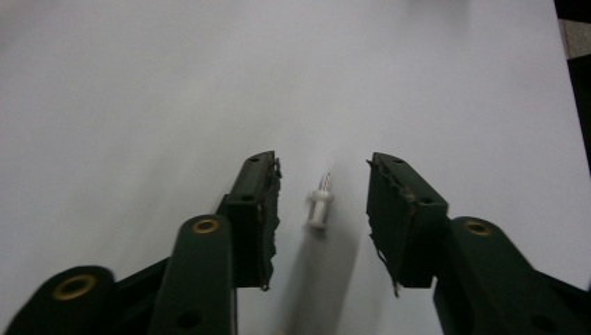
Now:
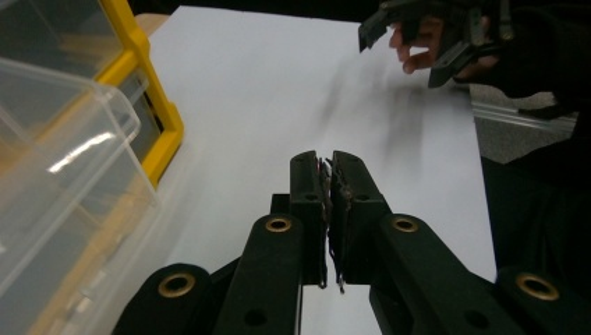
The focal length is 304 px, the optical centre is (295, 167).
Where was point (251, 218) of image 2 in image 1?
[151, 56]
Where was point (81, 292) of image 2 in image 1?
out of view
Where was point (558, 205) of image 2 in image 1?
out of view
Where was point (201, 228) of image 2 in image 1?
[40, 58]
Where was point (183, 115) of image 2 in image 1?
out of view
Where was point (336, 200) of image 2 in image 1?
on the gripper
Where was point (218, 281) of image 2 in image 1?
on the gripper
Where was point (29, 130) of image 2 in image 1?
out of view
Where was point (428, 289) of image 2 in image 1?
on the gripper
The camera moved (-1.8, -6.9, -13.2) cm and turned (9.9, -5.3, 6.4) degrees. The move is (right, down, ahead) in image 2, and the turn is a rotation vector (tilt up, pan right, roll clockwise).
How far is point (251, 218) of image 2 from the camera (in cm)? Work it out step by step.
In image 1: (151, 56)
Lens distortion: small
Corrected for the turn = (151, 56) rotated by (-9.9, 5.3, -6.4) degrees = (181, 129)
Shift in y = 129 - 218 = -89 px
Pixels from centre = 129 - 167 = -38 px
Depth = (focal length * move down - pixels from centre * move ahead) / shift = (304 * (-6.9) - (-38) * (-13.2)) / (-89) = (-2097.6 - 501.6) / (-89) = -2599.2 / (-89) = 29.2 cm
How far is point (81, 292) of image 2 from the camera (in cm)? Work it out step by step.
In image 1: out of view, so can't triangulate
Depth by eye ~ 24.1 cm
